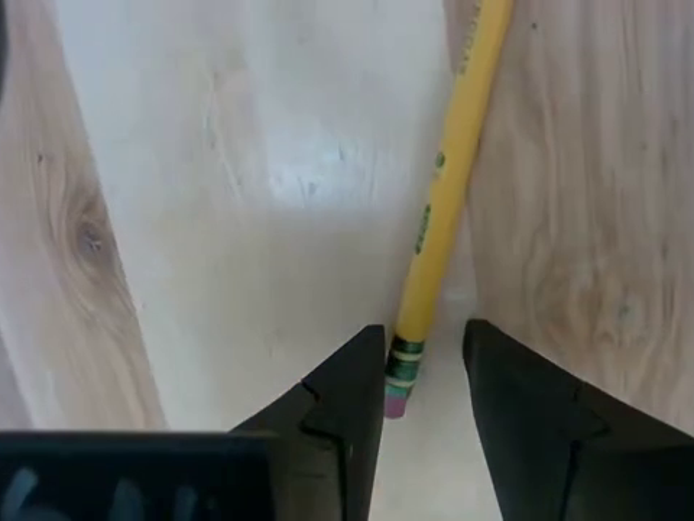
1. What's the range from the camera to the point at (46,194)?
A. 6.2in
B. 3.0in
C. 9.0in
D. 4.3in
D.
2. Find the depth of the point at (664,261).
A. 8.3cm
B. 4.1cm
A.
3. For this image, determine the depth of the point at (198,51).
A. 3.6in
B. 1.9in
A.
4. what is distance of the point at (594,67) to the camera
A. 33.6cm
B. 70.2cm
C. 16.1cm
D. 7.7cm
D.
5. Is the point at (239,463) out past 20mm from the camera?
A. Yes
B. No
A.
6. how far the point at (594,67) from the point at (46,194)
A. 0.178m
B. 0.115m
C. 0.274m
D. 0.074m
B.
